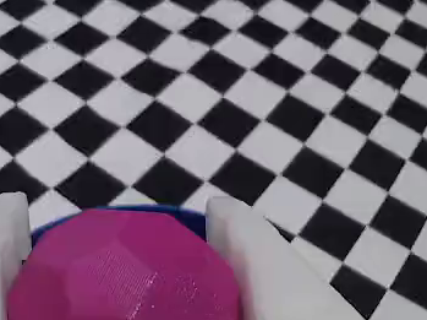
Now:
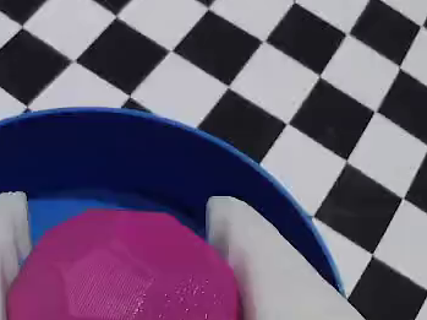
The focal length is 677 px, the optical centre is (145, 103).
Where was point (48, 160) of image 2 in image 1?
hidden
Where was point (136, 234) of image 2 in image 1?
on the gripper
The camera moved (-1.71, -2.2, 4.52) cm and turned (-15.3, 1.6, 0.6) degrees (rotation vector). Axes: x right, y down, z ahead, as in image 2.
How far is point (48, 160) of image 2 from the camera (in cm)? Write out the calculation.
In image 1: hidden, so can't triangulate
Estimated depth ~ 15.5 cm
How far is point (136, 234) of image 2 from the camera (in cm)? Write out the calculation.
In image 1: it moves with the camera, so can't triangulate
Estimated depth ~ 9.0 cm
